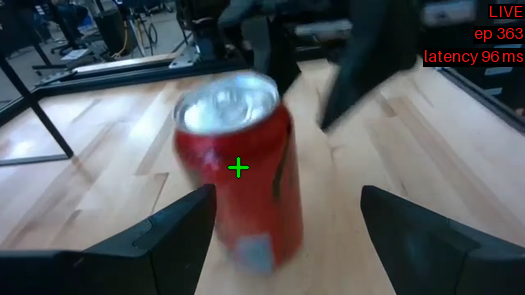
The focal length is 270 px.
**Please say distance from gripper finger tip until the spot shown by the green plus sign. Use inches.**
approx. 1.1 inches

